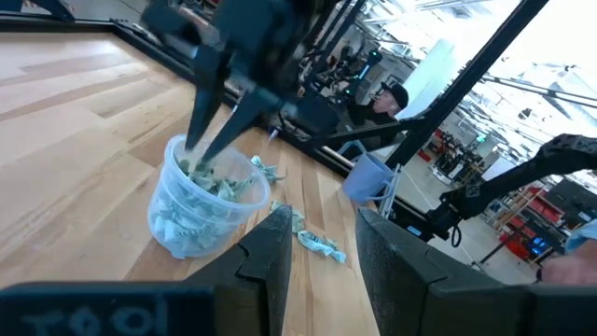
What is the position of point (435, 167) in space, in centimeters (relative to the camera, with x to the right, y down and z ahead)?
(198.7, -5.6, 444.3)

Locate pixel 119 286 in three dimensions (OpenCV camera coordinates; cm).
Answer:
(-2.1, 1.4, 3.5)

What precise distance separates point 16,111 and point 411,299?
0.419 meters

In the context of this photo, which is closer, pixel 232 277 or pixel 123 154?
pixel 232 277

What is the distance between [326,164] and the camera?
796 millimetres

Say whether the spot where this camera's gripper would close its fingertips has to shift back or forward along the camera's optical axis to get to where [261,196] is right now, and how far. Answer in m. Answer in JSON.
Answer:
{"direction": "forward", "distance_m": 0.189}

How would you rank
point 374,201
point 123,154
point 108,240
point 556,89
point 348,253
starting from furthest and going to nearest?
point 556,89 > point 374,201 > point 348,253 > point 123,154 > point 108,240

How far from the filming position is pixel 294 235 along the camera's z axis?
0.431 meters

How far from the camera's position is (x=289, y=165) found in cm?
64.5

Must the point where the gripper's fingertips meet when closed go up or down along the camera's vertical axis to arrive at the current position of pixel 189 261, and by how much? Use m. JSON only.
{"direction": "down", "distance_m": 0.068}

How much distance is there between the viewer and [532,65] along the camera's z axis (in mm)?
3981

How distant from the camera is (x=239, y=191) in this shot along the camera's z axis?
0.978 ft

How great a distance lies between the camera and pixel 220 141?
27.4 cm

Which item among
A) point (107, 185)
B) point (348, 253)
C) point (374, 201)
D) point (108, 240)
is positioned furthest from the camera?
point (374, 201)

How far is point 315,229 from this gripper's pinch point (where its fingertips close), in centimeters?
38.3

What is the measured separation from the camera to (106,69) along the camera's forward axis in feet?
1.661

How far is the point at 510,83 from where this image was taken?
4124 millimetres

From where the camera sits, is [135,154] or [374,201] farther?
[374,201]

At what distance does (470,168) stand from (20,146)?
15.893 feet

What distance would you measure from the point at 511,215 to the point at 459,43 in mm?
2386

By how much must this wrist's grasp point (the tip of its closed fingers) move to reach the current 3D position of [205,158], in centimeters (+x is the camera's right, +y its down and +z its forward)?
(-9.7, -3.1, 16.6)

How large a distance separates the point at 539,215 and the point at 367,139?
155.81 inches

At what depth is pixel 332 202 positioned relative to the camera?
2.030 feet

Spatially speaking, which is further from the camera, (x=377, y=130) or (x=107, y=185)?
(x=377, y=130)

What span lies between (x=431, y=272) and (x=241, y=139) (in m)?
0.566

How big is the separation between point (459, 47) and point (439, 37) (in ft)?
0.965

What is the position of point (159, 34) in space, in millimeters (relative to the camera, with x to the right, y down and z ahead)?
(-118, -115, 250)
